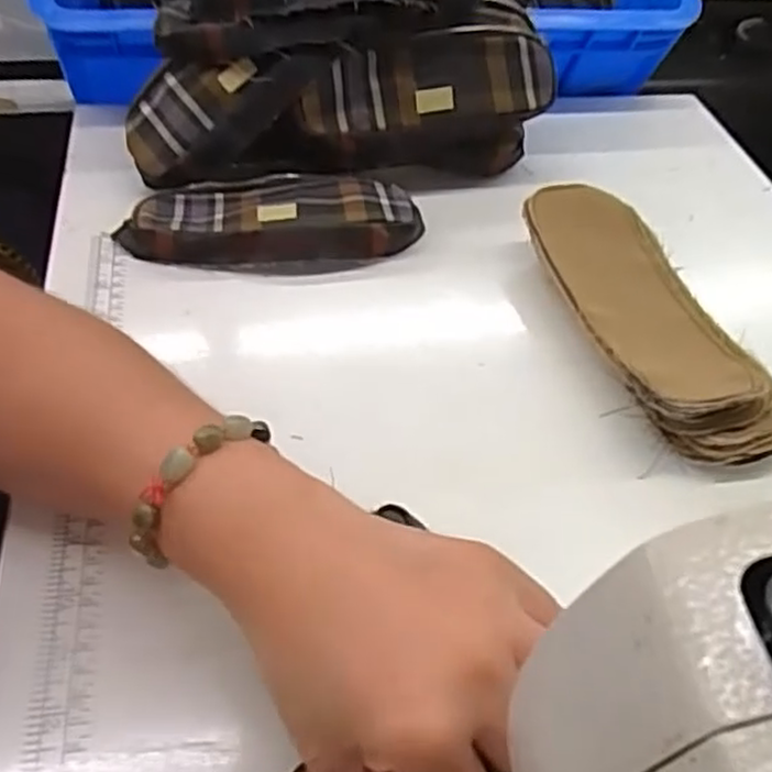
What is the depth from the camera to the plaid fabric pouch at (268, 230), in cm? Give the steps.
Edge pixels: (112, 234), (423, 234)
True size parallel to the image plane: about 20.6 cm
Size in pixels = 423 - 112 = 311 px
Focal length: about 760 px
Distance = focal length * true size / size in pixels = 760 * 20.6 / 311 = 50.3 cm
